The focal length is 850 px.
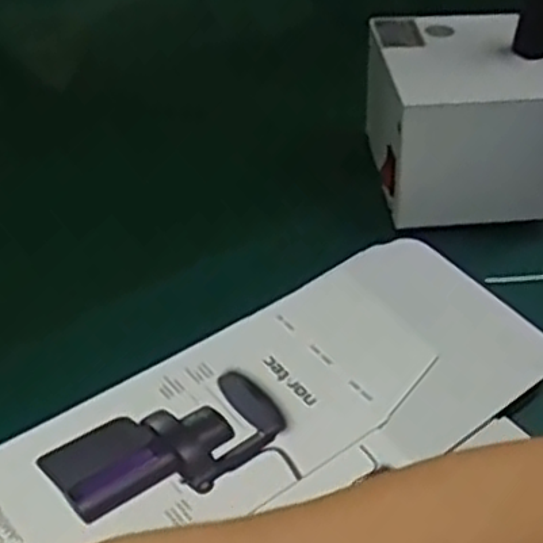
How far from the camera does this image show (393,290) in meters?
0.54

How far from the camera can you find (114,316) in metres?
1.35

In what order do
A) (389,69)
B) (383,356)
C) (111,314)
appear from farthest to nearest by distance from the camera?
(111,314), (389,69), (383,356)

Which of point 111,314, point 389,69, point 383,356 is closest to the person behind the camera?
point 383,356

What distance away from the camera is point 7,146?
4.303 feet

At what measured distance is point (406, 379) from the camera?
50.0 centimetres

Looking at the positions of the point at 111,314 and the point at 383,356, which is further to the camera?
the point at 111,314

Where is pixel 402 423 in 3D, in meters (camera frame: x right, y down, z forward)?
(0.074, 0.086, 0.473)

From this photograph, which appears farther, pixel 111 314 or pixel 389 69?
pixel 111 314

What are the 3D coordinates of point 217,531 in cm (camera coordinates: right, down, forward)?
(-1.8, 8.8, 28.6)

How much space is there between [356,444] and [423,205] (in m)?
0.23

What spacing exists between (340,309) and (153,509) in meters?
0.17

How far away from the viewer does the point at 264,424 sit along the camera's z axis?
0.47 meters

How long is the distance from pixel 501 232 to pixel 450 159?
80 mm

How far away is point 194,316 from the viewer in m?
1.27

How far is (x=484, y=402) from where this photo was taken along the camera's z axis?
49.8 centimetres

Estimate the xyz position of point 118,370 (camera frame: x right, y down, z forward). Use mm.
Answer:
(-231, 152, 1317)

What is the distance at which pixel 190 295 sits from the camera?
1.30 meters

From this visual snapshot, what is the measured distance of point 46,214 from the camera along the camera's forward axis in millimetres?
1335

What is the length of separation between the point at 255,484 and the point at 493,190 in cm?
30.1

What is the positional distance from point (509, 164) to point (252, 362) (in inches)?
9.76

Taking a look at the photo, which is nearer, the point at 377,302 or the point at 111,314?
the point at 377,302

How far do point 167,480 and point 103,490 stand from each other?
1.24 inches
